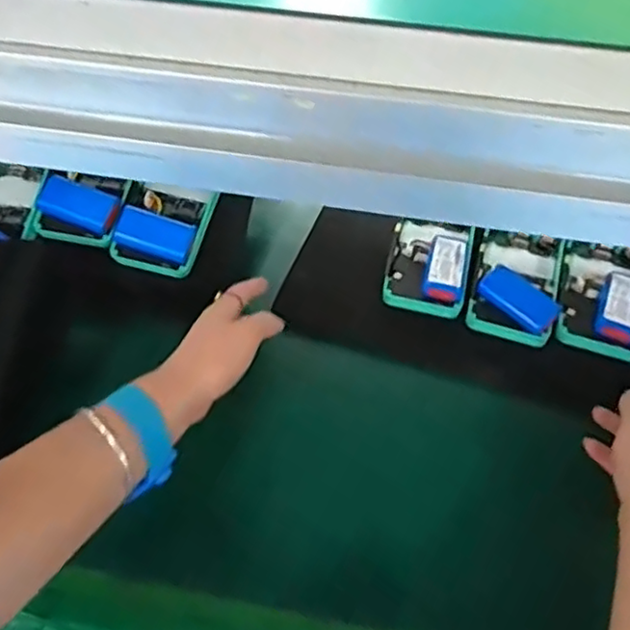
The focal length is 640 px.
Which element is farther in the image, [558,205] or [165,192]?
[165,192]

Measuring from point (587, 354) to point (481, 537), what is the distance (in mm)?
183

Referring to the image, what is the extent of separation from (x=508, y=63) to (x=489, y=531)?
15.73 inches

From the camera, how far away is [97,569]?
45.8 centimetres

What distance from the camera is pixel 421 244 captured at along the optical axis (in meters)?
0.62

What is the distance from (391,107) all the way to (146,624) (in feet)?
1.30

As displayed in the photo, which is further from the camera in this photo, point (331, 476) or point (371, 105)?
point (331, 476)

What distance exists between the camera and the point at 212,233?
0.62 meters

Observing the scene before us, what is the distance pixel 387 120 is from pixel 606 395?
0.44m

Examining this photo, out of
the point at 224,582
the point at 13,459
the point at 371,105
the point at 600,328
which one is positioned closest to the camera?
the point at 371,105

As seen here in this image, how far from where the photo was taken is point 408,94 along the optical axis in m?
0.16

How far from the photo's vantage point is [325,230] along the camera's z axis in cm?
66.0

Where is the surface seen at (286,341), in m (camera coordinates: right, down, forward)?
(-0.025, 0.021, 0.580)

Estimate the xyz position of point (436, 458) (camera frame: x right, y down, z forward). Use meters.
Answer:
(0.097, 0.110, 0.526)

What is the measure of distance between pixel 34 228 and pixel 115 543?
28.1 centimetres

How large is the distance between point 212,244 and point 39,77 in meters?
0.44

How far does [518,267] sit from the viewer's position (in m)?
0.62

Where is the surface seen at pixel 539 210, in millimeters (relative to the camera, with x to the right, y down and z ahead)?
(67, -32, 188)

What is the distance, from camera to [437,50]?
154 millimetres

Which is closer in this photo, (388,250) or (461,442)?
(461,442)

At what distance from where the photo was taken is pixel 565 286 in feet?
1.95

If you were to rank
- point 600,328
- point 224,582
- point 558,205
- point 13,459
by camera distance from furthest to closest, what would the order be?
point 600,328, point 224,582, point 13,459, point 558,205

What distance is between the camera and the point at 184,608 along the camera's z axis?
44.9 cm
